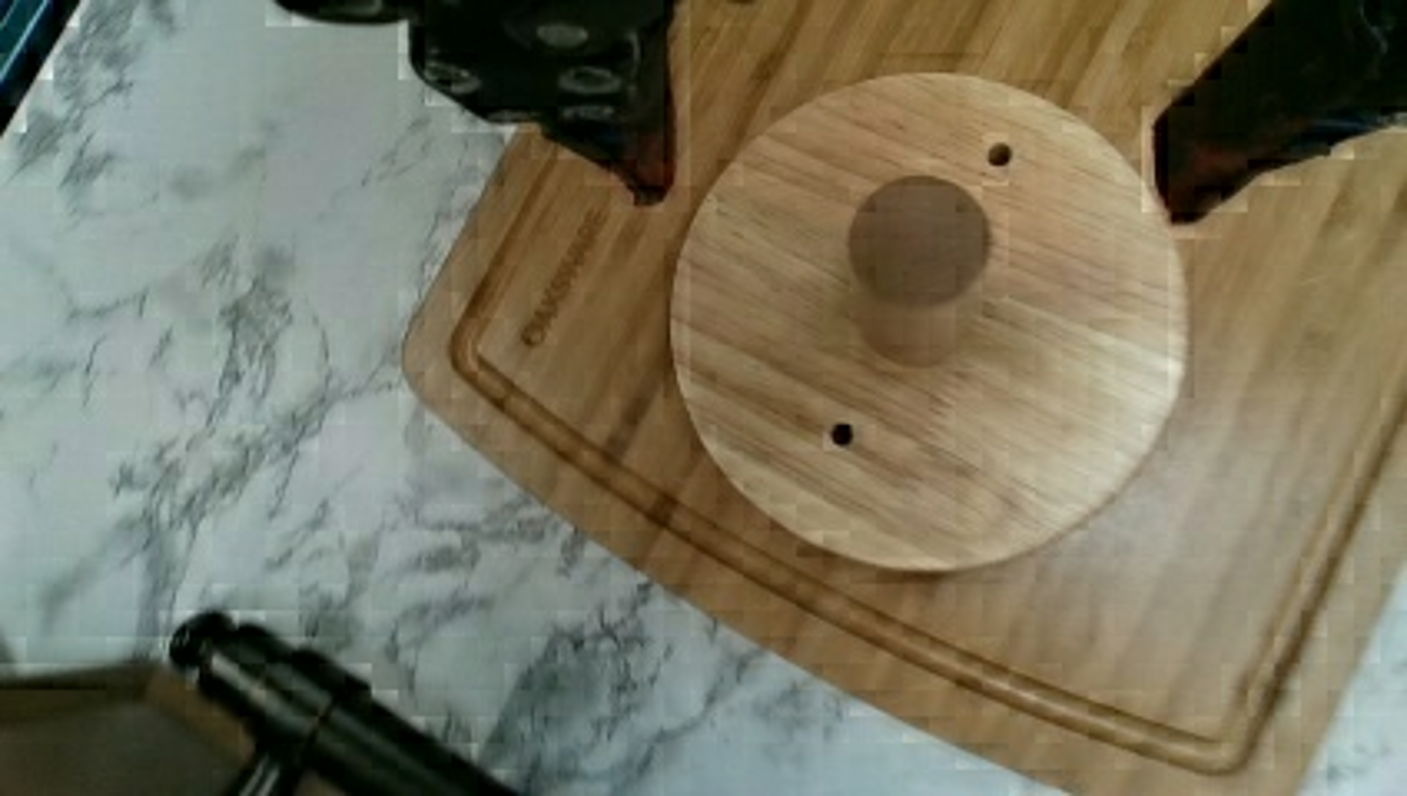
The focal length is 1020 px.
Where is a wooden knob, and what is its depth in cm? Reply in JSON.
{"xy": [920, 223], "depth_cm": 22.3}
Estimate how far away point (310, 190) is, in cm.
37.8
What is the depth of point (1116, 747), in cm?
28.6
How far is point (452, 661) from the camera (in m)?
0.338
